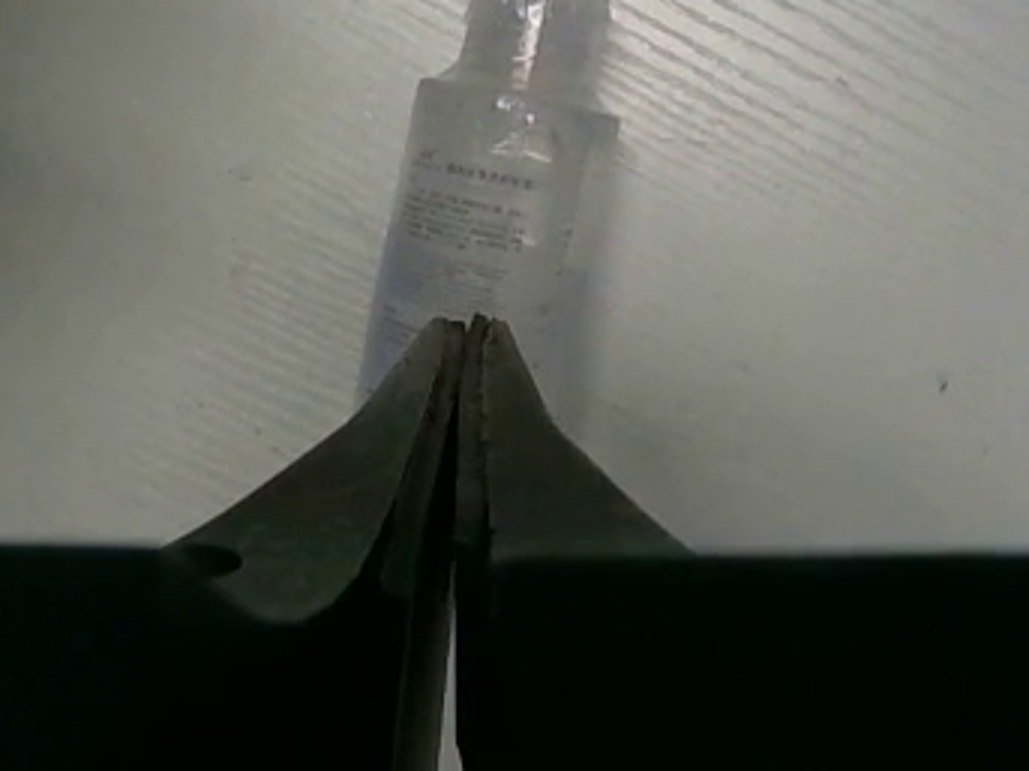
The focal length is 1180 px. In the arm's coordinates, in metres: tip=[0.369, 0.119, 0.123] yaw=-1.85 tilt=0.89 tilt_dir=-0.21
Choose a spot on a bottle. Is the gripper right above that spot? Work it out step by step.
Bottle: pixel (499, 214)
Where the gripper would land: (515, 307)
Gap right in the image ~ -0.003 m
Gap up in the image ~ 0.018 m
Image right, in the arm's axes = (cos(yaw), sin(yaw)) = (cos(-1.85), sin(-1.85)) = (-0.276, -0.961)
Image up, in the arm's axes = (-sin(yaw), cos(yaw)) = (0.961, -0.276)
Move = gap right * image right + gap up * image up = -0.003 * (-0.276, -0.961) + 0.018 * (0.961, -0.276) = (0.018, -0.002) m
Target = tip + move = (0.369, 0.119) + (0.018, -0.002) = (0.387, 0.117) m
Length of the move = sqrt(0.018**2 + (-0.002)**2) = 0.018 m
Lined up (within 0.02 m)? 0.018 < 0.02, so yes
